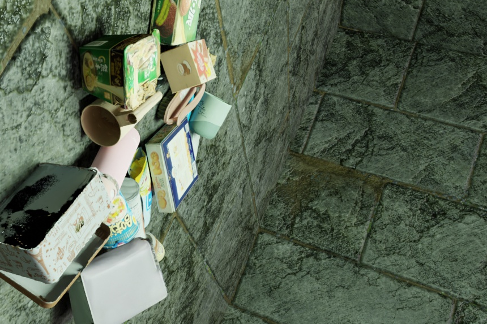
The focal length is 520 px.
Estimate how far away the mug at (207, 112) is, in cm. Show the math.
Edge pixels: (218, 97), (198, 134)
Real span across the line of sight ≈ 11.2 cm
Span in pixels = √((218 - 198)² + (134 - 97)²) = 42 px
Distance = focal length · real span / span in pixels = 520 · 11.2 / 42 = 138.7 cm
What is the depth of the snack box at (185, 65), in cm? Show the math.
Edge pixels: (165, 73), (211, 58)
Real span across the line of sight ≈ 10.8 cm
Span in pixels = √((211 - 165)² + (73 - 58)²) = 48 px
Distance = focal length · real span / span in pixels = 520 · 10.8 / 48 = 117.0 cm
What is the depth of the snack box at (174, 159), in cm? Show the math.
Edge pixels: (163, 125), (179, 203)
Real span across the line of sight ≈ 19.6 cm
Span in pixels = √((179 - 163)² + (203 - 125)²) = 80 px
Distance = focal length · real span / span in pixels = 520 · 19.6 / 80 = 127.4 cm
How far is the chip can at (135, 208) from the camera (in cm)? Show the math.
Edge pixels: (127, 177), (137, 237)
Real span across the line of sight ≈ 13.7 cm
Span in pixels = √((137 - 127)² + (237 - 177)²) = 61 px
Distance = focal length · real span / span in pixels = 520 · 13.7 / 61 = 116.8 cm
